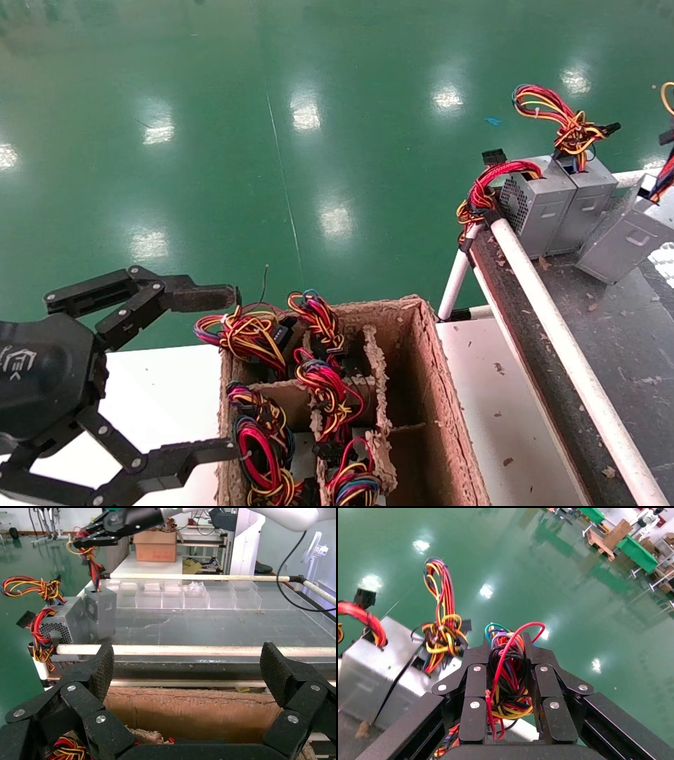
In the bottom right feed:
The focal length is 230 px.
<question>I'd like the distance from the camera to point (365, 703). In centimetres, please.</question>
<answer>Roughly 29.3 centimetres from the viewpoint.</answer>
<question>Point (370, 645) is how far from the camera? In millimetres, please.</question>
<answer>Point (370, 645) sits about 264 millimetres away.</answer>
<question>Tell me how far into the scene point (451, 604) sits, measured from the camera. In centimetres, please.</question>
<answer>28.4 centimetres or so.</answer>
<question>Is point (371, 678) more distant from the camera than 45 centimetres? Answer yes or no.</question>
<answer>no</answer>
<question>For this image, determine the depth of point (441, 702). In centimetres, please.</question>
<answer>9.0 centimetres.</answer>
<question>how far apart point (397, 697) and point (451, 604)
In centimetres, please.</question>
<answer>My estimate is 13.3 centimetres.</answer>
